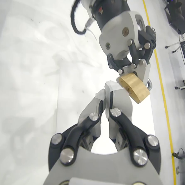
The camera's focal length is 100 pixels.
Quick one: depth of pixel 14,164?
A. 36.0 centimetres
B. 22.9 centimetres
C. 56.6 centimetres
B. 22.9 centimetres
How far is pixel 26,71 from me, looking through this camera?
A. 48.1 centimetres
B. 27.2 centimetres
B. 27.2 centimetres
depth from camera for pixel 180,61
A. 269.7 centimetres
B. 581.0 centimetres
A. 269.7 centimetres
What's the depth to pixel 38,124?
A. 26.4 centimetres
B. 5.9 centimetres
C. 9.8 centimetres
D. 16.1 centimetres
A. 26.4 centimetres
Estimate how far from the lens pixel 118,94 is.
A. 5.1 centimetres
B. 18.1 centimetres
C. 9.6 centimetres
C. 9.6 centimetres
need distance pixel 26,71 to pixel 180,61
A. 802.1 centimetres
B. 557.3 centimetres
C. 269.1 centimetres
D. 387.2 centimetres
D. 387.2 centimetres
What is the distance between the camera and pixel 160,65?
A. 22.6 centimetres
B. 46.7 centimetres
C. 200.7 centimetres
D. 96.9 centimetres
C. 200.7 centimetres
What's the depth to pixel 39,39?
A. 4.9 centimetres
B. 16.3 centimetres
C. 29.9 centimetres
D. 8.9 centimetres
C. 29.9 centimetres
